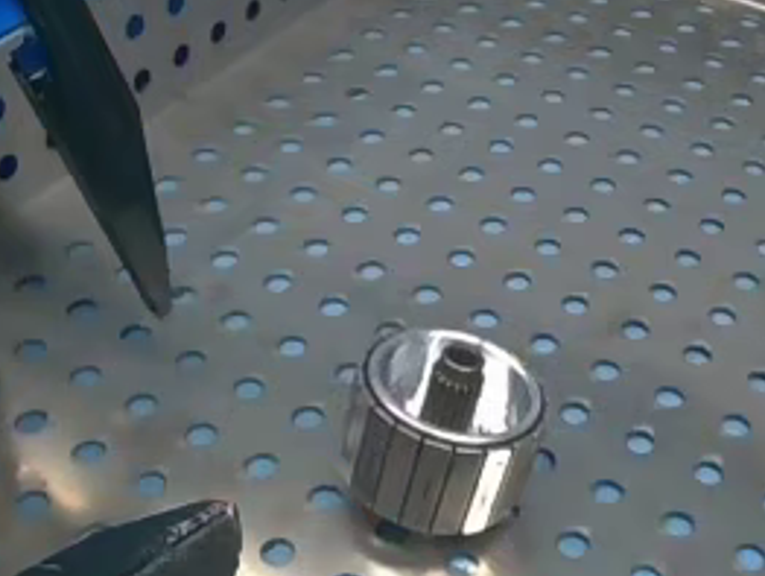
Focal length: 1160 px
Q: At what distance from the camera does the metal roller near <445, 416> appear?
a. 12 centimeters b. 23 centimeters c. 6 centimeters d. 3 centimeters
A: b.
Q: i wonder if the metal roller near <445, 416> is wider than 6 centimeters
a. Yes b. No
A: b.
